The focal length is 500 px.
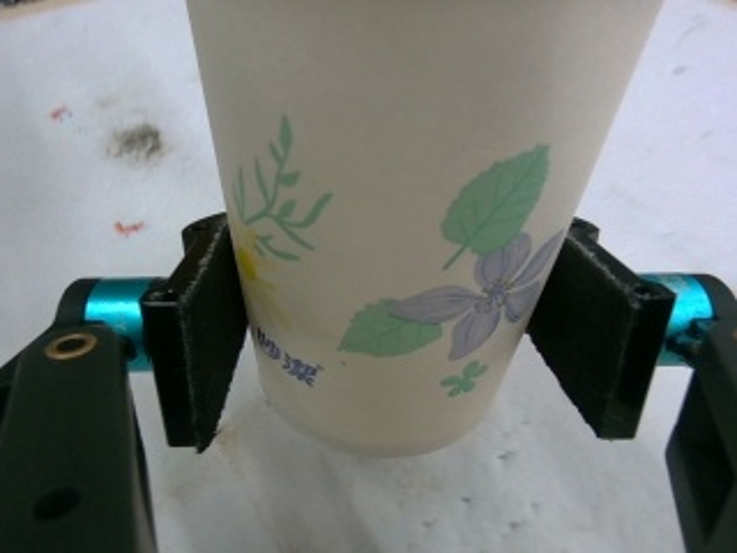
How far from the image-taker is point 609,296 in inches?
3.08

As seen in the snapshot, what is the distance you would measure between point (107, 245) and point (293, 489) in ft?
0.365

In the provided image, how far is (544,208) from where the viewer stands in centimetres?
6.8

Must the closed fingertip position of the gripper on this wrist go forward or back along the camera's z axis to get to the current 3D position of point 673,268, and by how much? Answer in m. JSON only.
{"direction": "forward", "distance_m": 0.058}

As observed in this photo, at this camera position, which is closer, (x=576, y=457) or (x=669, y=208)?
(x=576, y=457)

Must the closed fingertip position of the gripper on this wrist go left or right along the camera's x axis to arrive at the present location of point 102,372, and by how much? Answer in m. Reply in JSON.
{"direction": "left", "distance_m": 0.037}

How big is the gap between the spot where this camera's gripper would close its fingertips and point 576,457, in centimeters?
6.4

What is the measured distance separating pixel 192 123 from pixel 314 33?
0.196 metres

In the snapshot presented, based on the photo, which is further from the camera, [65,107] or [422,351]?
[65,107]

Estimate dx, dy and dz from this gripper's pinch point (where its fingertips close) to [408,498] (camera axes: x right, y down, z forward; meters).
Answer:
(0.006, 0.047, 0.008)

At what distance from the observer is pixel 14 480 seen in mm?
47

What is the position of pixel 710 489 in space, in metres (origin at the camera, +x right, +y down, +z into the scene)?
(0.045, 0.028, 0.067)

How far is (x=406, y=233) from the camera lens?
2.46 inches

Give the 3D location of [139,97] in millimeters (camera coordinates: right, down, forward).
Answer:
(-112, -87, 238)

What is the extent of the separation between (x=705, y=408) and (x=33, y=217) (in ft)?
0.692

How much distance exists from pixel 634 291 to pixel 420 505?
2.90 inches

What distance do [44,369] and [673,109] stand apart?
26.4cm

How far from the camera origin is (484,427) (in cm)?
13.3

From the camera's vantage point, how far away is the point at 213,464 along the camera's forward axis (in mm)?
125

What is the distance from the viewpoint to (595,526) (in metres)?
0.117

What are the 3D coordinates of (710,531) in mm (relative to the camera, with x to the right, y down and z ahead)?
(43, 32, 65)

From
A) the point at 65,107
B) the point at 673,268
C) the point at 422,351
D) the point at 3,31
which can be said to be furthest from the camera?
the point at 3,31

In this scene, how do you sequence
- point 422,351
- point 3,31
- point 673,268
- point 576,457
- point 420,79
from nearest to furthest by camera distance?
point 420,79
point 422,351
point 576,457
point 673,268
point 3,31

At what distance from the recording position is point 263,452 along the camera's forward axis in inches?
4.99

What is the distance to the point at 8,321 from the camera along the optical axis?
152mm

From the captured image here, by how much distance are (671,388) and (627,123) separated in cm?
13.7

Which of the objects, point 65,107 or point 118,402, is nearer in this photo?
point 118,402
